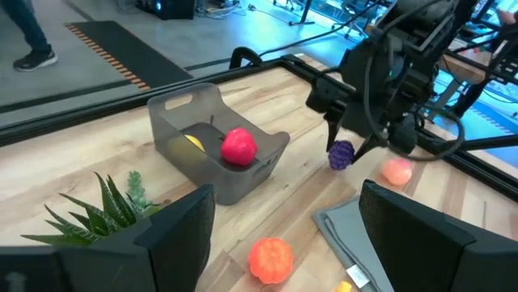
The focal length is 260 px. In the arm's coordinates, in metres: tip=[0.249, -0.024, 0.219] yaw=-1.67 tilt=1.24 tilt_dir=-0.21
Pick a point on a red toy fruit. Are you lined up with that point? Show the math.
Red toy fruit: pixel (239, 146)
Spot straight below the gripper: below the image
Offset right in the image ≈ 0.011 m
Offset up in the image ≈ 0.250 m
Image right, in the arm's axes = (cos(yaw), sin(yaw)) = (cos(-1.67), sin(-1.67)) = (-0.099, -0.995)
Image up, in the arm's axes = (-sin(yaw), cos(yaw)) = (0.995, -0.099)
Move = offset right × image right + offset up × image up = 0.011 × (-0.099, -0.995) + 0.250 × (0.995, -0.099) = (0.248, -0.036) m
New position = tip + move = (0.249, -0.024) + (0.248, -0.036) = (0.497, -0.060) m
Distance to move = √(0.248² + (-0.036)²) = 0.251 m
Lined up (within 0.02 m)? 0.251 ≥ 0.02, so no
